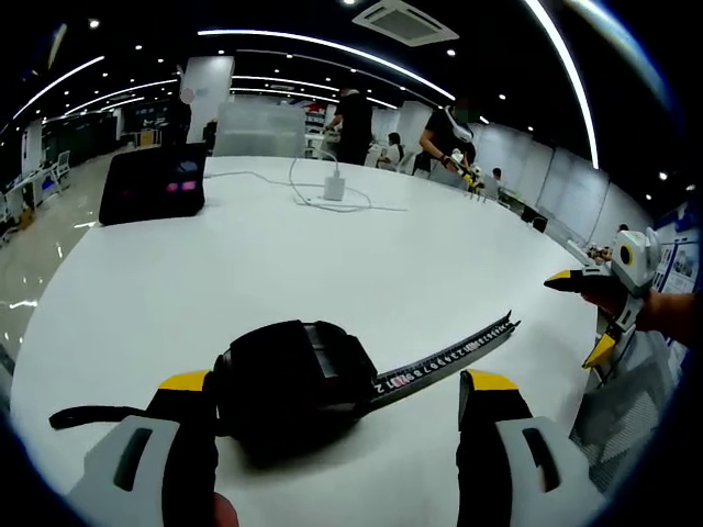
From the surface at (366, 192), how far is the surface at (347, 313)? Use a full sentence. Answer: From the surface at (366, 192) to the surface at (347, 313) it is 527 millimetres.
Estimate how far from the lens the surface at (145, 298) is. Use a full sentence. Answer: The surface at (145, 298) is at a depth of 183 millimetres.
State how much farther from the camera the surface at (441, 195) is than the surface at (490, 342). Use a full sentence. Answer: Relative to the surface at (490, 342), the surface at (441, 195) is further back by 781 millimetres.
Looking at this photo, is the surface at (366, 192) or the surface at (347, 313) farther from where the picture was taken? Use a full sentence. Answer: Between the surface at (366, 192) and the surface at (347, 313), the object deeper in the scene is the surface at (366, 192).
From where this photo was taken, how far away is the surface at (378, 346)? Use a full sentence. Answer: The distance from the camera to the surface at (378, 346) is 213 millimetres.
